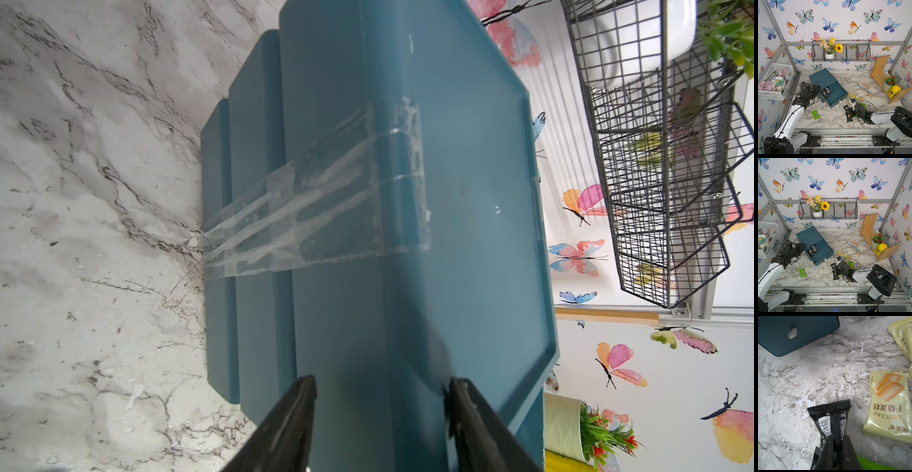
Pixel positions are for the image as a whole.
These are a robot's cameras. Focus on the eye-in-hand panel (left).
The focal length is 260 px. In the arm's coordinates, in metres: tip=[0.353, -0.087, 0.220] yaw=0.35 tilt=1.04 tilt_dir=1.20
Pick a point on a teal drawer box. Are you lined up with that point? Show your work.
Teal drawer box: pixel (448, 204)
Where the gripper would land if lowered vertically: (381, 390)
Error right in the picture ~ 0.015 m
Error up in the picture ~ 0.065 m
Picture right, in the arm's axes = (cos(yaw), sin(yaw)) = (cos(0.35), sin(0.35)) = (0.939, 0.343)
Picture up, in the arm's axes = (-sin(yaw), cos(yaw)) = (-0.343, 0.939)
Move = error right * picture right + error up * picture up = 0.015 * (0.939, 0.343) + 0.065 * (-0.343, 0.939) = (-0.008, 0.066) m
New position = tip + move = (0.353, -0.087) + (-0.008, 0.066) = (0.345, -0.021) m
Length of the move = sqrt((-0.008)**2 + 0.066**2) = 0.066 m
Lined up (within 0.02 m)? 0.066 >= 0.02, so no
